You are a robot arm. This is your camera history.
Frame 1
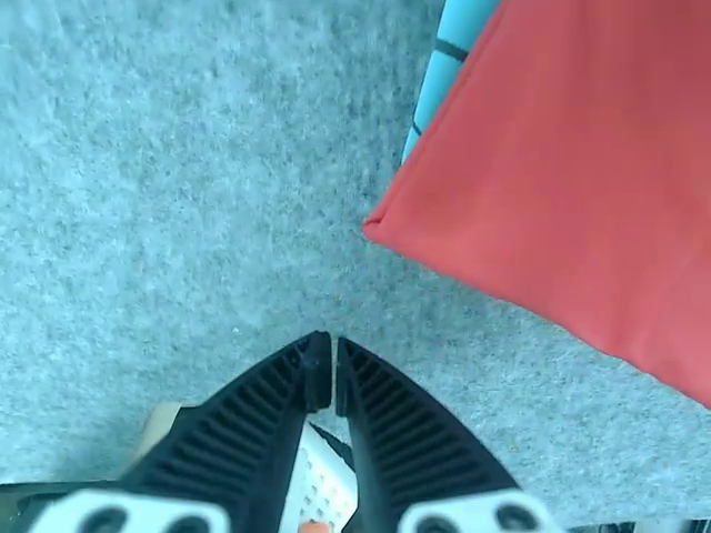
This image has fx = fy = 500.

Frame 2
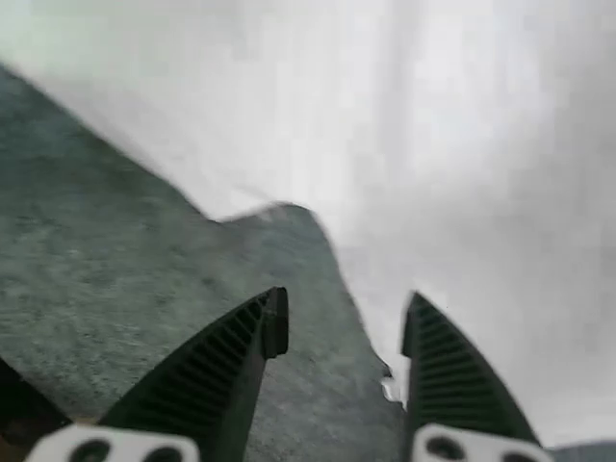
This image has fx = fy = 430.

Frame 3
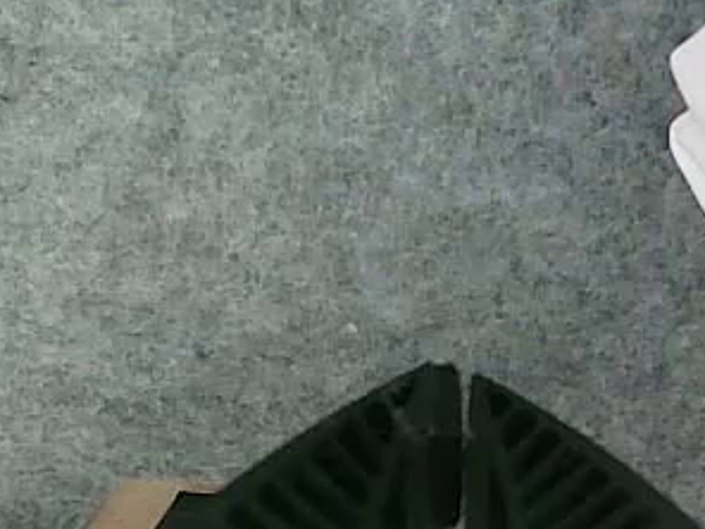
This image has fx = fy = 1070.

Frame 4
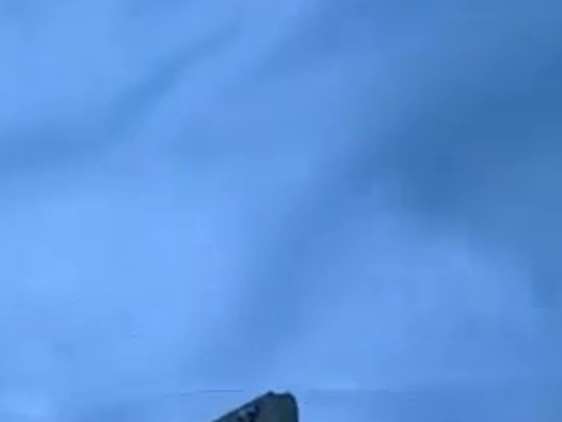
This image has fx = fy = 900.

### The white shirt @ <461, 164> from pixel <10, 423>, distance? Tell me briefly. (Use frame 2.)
That's roughly 27.9 cm.

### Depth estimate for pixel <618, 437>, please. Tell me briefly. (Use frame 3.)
Approximately 23.2 cm.

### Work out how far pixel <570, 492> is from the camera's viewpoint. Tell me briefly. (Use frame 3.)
I'd estimate 10.8 cm.

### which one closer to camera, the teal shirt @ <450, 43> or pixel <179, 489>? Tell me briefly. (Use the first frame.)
That's pixel <179, 489>.

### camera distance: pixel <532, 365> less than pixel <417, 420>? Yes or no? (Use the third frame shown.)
no

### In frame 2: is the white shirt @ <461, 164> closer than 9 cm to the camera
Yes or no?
no

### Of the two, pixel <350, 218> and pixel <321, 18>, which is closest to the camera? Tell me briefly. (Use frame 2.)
Going with pixel <321, 18>.

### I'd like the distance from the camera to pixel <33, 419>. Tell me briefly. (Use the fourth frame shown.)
It's about 19.2 cm away.

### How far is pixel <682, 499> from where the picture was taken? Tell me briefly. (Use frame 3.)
23.7 cm or so.

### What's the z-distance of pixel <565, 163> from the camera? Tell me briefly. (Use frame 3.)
Somewhere near 20.8 cm.

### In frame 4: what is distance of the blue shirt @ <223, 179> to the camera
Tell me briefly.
Looks like 17.1 cm.

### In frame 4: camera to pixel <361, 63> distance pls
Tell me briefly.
About 16.2 cm from the camera.

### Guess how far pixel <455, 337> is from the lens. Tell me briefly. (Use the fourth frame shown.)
It's about 17.7 cm away.

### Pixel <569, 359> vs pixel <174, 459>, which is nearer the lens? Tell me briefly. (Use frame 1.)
The closer one is pixel <174, 459>.

